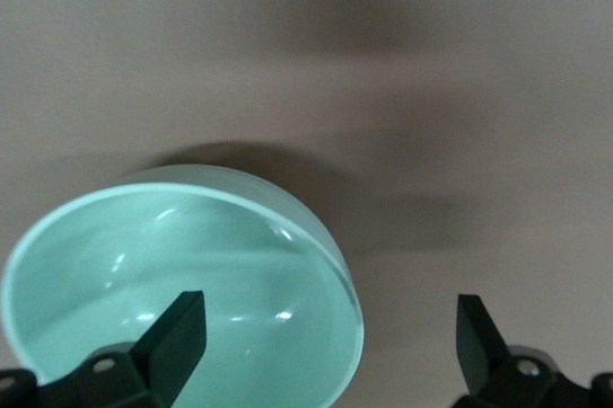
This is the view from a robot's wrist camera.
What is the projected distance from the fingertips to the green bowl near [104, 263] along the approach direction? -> Approximately 2.9 cm.
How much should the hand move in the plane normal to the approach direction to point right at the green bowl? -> 10.3 cm to the left and 0.5 cm up to line up with the green bowl.
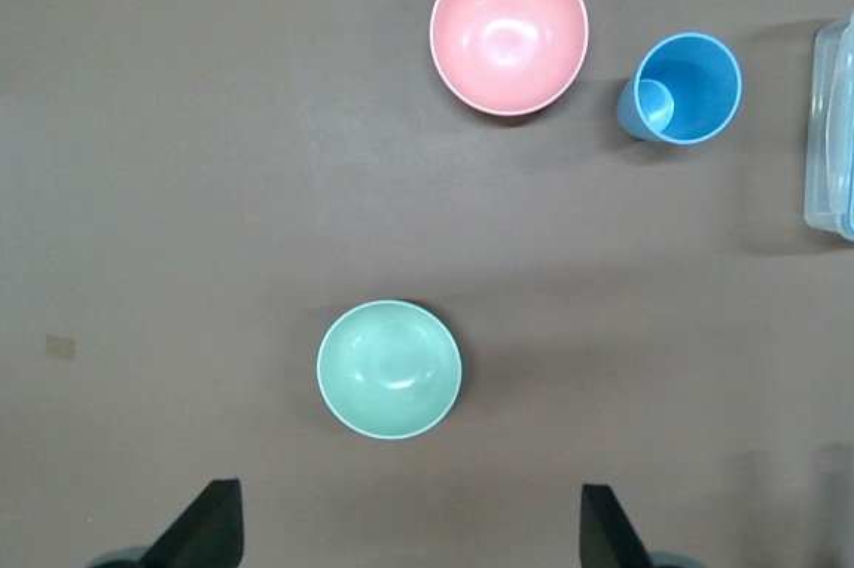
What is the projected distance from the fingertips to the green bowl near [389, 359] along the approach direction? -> Approximately 41.7 cm.
